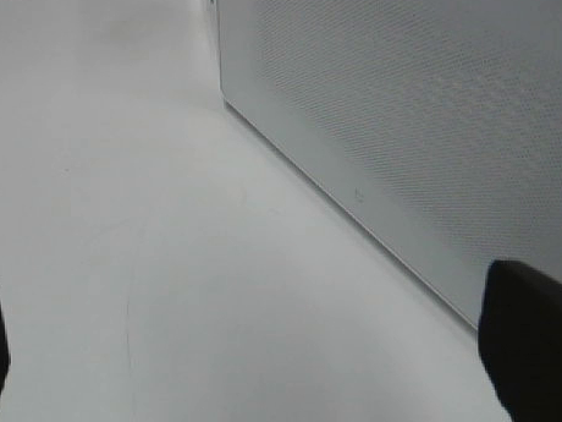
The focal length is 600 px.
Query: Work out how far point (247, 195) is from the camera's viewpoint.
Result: about 47.7 cm
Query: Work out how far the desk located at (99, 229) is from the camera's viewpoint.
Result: about 45.1 cm
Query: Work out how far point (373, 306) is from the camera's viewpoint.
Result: about 41.3 cm
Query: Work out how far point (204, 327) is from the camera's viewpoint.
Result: about 40.0 cm
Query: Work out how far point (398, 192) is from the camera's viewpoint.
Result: about 39.8 cm
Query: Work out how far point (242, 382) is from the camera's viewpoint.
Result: about 37.6 cm
